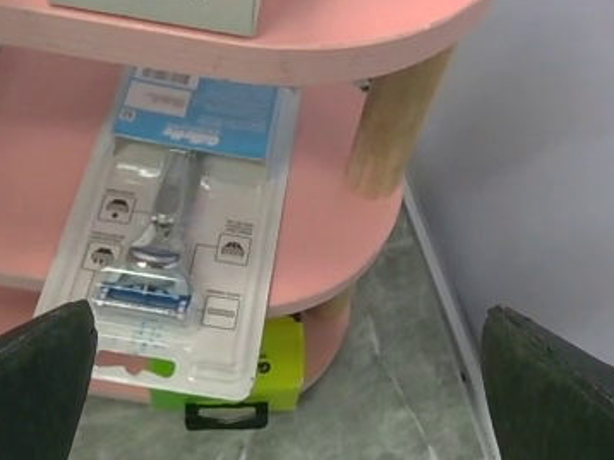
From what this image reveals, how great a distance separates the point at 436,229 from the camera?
0.631m

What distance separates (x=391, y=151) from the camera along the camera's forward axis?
33.4 cm

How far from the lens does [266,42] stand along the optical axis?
0.605ft

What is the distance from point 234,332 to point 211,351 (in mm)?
14

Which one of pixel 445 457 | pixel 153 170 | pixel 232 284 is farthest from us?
pixel 445 457

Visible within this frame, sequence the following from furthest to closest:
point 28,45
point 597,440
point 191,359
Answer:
point 191,359 > point 28,45 > point 597,440

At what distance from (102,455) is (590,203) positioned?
1.201ft

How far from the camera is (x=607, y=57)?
391mm

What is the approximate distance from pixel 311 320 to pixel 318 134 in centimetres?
16.4

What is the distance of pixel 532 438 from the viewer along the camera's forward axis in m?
0.116

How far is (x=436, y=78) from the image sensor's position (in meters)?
0.293

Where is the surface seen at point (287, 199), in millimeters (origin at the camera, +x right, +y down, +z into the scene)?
(-10, -16, 359)

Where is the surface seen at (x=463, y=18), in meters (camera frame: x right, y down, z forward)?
(0.048, -0.065, 0.207)

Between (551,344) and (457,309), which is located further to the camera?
(457,309)

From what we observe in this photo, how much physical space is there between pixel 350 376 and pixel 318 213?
20.2cm

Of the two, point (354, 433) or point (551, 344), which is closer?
point (551, 344)

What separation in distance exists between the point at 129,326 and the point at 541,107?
0.310 m

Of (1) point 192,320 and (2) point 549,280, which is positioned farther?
(2) point 549,280

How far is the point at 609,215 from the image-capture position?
0.406 meters

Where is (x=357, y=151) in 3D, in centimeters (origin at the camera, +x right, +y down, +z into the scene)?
(2.6, -4.0, 34.6)

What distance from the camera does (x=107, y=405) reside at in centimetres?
48.1

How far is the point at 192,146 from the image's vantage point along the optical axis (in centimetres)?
34.4

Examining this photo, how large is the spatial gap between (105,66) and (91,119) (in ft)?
0.131
